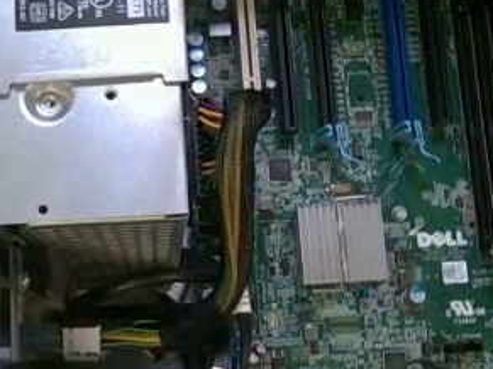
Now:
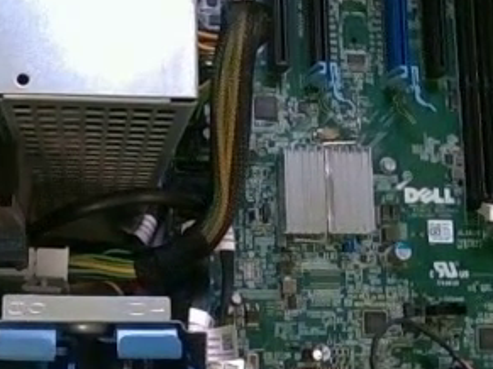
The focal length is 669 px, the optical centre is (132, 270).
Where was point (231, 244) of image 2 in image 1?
[247, 306]
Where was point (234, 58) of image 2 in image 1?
[235, 143]
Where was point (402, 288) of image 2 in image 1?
[420, 328]
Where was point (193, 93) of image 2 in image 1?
[184, 209]
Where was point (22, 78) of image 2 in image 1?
[43, 209]
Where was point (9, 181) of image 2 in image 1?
[44, 276]
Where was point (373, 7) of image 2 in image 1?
[377, 65]
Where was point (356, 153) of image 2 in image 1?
[366, 205]
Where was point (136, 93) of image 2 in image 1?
[136, 213]
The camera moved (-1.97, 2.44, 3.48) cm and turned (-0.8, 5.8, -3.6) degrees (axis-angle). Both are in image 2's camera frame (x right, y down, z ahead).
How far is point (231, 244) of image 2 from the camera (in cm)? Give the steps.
In image 1: (247, 306)
Lens distortion: small
With the camera's turn undone = (247, 306) rotated by (0.8, -5.8, 3.6) degrees = (176, 301)
Disparity in y = 301 - 244 = 57 px
Pixels from centre = 301 - 270 = 31 px
Depth = (focal length × move down - pixels from centre × move ahead) / disparity = (669 × 2.44 - 31 × 3.48) / 57 = (1632.36 - 107.88) / 57 = 1524.48 / 57 = 26.7 cm
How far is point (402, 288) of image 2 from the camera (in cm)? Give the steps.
In image 1: (420, 328)
Lens distortion: small
With the camera's turn undone = (420, 328) rotated by (0.8, -5.8, 3.6) degrees = (339, 332)
Disparity in x = 339 - 402 = -63 px
Pixels from centre = 339 - 132 = 207 px
Depth = (focal length × move right - pixels from centre × move ahead) / disparity = (669 × (-1.97) - 207 × 3.48) / (-63) = (-1317.93 - 720.36) / (-63) = -2038.29 / (-63) = 32.4 cm
